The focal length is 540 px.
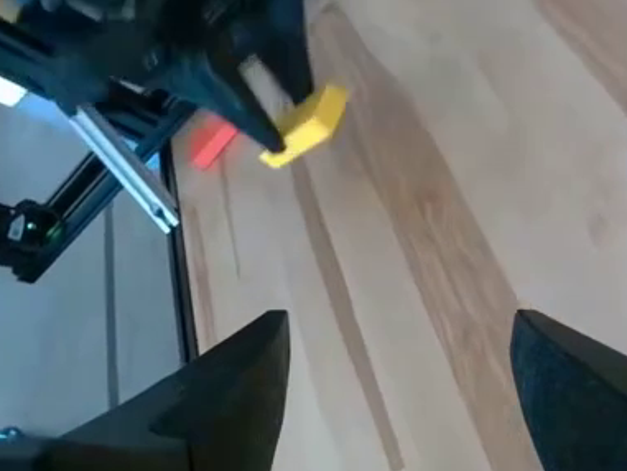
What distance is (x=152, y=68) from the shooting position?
0.26m

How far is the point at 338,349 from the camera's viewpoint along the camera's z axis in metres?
0.32

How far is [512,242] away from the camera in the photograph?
10.43 inches

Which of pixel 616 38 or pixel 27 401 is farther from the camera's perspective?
pixel 27 401

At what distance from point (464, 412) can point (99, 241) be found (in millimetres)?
2479

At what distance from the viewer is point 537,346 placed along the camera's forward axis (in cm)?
8.9

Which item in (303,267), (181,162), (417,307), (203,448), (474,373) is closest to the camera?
(203,448)

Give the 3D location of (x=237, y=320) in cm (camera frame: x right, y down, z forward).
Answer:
(-5.4, 6.2, 39.4)

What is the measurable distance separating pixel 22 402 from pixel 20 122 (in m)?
2.13

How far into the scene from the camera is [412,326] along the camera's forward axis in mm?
290

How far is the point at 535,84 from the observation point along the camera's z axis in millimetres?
284

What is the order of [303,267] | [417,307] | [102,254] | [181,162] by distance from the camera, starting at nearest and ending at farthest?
[417,307], [303,267], [181,162], [102,254]

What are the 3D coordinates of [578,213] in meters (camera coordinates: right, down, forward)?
(0.126, -0.011, 0.246)

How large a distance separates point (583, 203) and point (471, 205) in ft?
0.20

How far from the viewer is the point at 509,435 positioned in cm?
23.7

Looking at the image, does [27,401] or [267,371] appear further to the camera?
[27,401]

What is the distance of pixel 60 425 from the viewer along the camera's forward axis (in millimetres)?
2220

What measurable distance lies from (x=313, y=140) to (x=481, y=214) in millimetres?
102

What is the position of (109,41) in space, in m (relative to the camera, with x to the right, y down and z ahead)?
(-0.089, -0.085, 0.243)

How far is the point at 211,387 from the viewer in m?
0.07

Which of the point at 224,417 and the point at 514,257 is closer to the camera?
the point at 224,417

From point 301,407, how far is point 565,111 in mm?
225

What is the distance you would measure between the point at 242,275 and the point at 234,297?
17 millimetres
